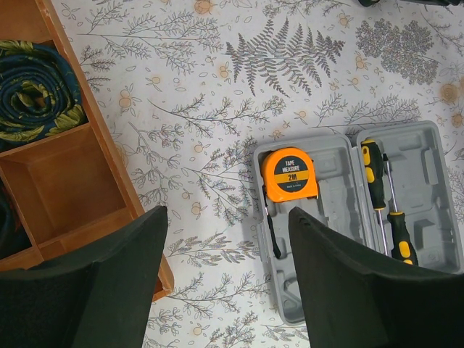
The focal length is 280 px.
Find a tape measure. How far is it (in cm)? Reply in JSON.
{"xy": [288, 174], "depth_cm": 30.9}
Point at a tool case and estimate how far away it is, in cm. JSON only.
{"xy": [342, 206], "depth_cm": 34.1}
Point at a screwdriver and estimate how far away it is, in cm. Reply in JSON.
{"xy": [403, 251], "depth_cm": 33.2}
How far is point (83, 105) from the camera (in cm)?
25.2
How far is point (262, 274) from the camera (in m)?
0.33
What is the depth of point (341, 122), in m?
0.35
